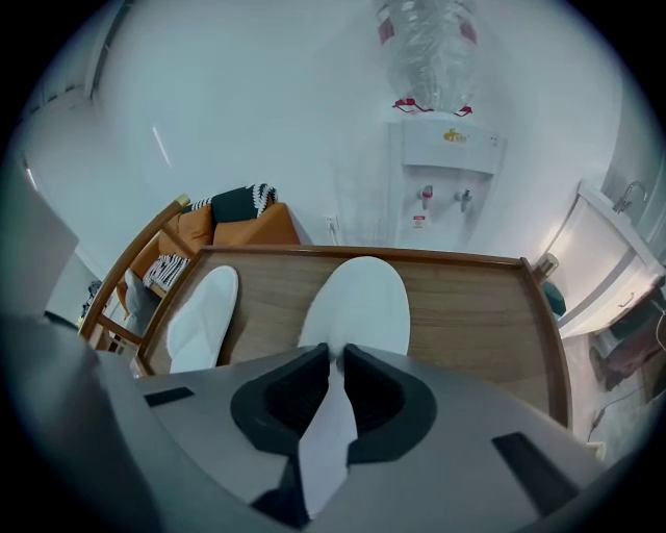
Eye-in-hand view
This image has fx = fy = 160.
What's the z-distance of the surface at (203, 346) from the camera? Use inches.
About 6.4 inches.
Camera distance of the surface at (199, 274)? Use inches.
About 10.8 inches.
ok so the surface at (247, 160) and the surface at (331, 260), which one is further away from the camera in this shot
The surface at (247, 160).
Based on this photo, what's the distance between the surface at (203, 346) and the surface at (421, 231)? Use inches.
About 22.9 inches.
